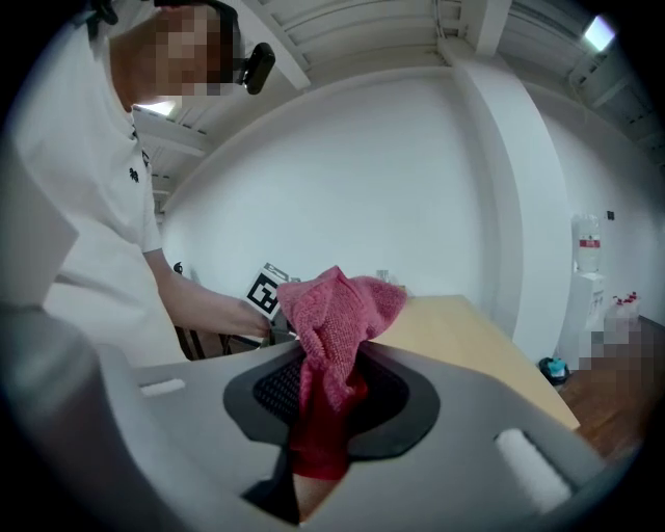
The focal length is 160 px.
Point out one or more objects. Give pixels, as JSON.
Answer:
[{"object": "pink cloth", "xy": [339, 317]}]

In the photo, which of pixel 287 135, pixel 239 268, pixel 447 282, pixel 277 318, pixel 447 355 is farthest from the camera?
pixel 239 268

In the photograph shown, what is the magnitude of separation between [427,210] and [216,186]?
2.431 metres

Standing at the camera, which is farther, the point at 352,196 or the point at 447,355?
the point at 352,196

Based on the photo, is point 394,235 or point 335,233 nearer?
point 394,235

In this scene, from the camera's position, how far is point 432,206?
0.924m

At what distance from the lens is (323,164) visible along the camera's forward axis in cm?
116.1

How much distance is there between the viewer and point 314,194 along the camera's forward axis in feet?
4.020

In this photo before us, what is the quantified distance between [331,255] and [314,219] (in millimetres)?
327

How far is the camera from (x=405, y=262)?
1.040 meters

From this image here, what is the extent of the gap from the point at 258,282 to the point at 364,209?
1020 millimetres

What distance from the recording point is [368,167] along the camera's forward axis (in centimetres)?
104.3

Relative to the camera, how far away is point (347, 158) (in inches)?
42.75

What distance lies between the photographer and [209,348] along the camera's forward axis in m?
1.641

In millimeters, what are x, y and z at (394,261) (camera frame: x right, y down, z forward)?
(430, -17, 1069)

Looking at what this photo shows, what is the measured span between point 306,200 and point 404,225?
0.812 metres

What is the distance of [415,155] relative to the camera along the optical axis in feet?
2.978

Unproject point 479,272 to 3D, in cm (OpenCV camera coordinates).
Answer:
(100.2, 6.2, 84.8)
